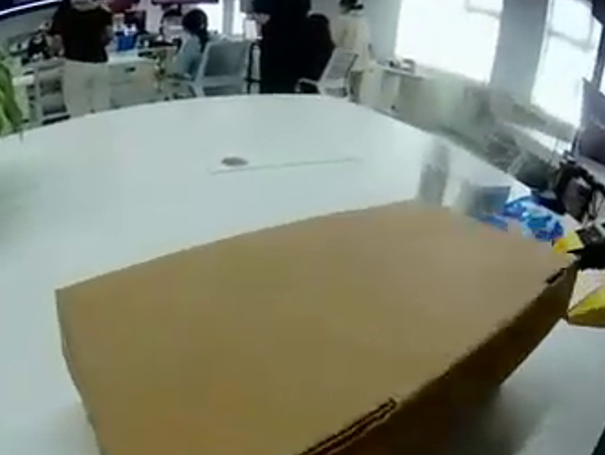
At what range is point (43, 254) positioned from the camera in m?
0.347

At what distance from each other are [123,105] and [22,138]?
2.195 metres

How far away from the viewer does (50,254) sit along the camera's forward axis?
349mm

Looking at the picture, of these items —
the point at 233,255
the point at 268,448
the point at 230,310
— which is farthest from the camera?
the point at 233,255

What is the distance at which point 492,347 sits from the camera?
0.142 metres

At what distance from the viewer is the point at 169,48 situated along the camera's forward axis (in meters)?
3.087

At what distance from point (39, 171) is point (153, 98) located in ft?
8.524

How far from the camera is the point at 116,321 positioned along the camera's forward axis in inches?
5.60

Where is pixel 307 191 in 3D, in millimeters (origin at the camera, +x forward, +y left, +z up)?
(540, -7, 50)

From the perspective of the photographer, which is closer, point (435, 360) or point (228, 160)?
point (435, 360)

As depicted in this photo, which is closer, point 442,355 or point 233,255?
point 442,355

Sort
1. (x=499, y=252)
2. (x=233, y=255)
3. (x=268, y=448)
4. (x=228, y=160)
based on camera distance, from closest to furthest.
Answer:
(x=268, y=448), (x=233, y=255), (x=499, y=252), (x=228, y=160)

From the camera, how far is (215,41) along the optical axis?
8.371 ft

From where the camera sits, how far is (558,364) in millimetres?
316

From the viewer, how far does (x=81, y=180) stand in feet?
1.706

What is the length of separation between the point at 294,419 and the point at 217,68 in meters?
2.947

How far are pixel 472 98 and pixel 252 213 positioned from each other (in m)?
4.699

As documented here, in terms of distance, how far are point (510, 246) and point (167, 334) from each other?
215 millimetres

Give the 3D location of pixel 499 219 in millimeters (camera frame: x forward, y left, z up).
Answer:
(503, -280, 29)

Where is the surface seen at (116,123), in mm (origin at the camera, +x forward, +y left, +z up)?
(812, 412, 266)

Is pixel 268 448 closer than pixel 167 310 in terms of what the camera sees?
Yes

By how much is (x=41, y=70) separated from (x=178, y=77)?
3.462 feet

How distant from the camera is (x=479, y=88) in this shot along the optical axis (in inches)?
165.18
